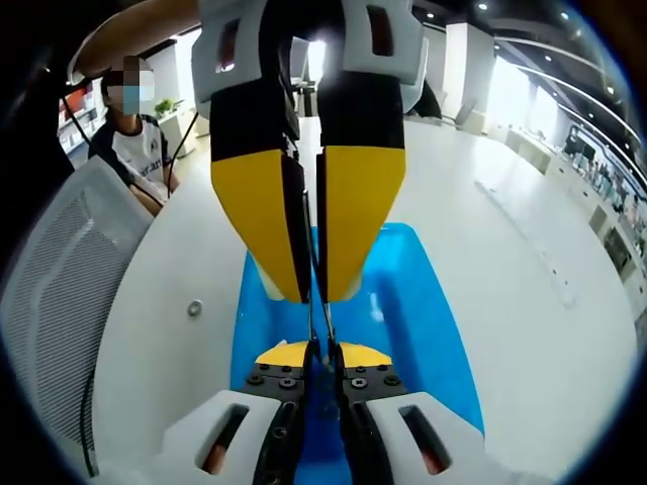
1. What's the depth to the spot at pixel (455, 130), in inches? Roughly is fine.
Approximately 26 inches.
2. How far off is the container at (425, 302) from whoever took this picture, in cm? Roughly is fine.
Approximately 13 centimetres.
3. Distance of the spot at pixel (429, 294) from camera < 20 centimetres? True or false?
True.
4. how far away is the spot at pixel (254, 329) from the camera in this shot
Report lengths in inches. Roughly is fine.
Approximately 5 inches.
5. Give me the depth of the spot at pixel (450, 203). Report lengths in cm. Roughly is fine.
Approximately 27 centimetres.
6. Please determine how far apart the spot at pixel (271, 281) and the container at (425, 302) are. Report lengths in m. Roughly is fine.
Approximately 0.11 metres.
